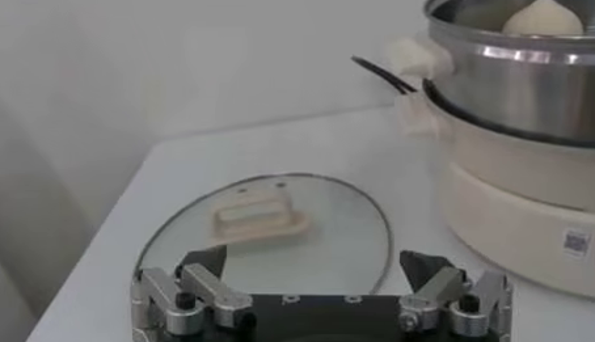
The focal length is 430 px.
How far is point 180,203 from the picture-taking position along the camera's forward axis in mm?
586

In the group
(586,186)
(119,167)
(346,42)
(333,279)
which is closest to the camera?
(586,186)

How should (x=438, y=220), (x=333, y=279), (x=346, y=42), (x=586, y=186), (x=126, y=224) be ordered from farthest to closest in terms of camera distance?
(x=346, y=42), (x=126, y=224), (x=438, y=220), (x=333, y=279), (x=586, y=186)

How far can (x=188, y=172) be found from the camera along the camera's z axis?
2.138ft

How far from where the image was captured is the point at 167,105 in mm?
730

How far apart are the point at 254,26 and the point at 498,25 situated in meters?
0.35

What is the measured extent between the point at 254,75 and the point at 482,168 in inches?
17.06

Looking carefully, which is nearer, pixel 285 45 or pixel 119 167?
pixel 285 45

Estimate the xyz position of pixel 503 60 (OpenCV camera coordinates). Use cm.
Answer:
(14.2, -7.6, 29.5)

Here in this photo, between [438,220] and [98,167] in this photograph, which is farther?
[98,167]

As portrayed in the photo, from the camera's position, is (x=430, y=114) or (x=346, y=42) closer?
(x=430, y=114)

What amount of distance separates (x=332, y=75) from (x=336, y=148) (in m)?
0.14

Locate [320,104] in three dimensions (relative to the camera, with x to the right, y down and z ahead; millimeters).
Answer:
(38, -112, 719)

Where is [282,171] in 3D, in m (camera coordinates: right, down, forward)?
(-0.021, 0.000, 0.606)

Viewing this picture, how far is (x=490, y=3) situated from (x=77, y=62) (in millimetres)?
617

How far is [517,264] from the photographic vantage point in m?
0.37

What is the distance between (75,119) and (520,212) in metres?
0.71

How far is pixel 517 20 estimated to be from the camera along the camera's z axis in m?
0.42

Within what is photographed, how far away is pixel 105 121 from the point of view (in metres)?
0.75

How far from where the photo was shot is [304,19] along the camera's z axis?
0.65 metres

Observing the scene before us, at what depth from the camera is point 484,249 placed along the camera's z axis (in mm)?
394

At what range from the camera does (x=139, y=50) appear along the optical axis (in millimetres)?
680

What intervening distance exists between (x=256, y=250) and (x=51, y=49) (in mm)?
499
